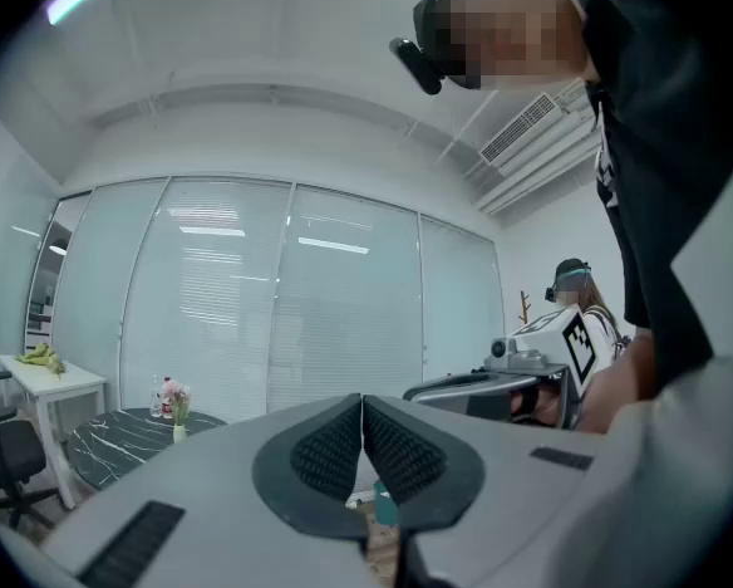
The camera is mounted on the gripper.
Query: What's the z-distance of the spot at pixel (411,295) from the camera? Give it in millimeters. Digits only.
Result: 1446
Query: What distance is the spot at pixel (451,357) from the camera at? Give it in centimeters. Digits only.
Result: 145.6
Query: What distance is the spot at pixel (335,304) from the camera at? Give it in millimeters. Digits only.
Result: 1246
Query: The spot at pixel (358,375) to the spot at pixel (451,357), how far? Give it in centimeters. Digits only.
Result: 80.8
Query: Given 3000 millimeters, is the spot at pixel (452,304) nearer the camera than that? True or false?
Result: True.
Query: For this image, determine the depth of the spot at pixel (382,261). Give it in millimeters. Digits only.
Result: 1432
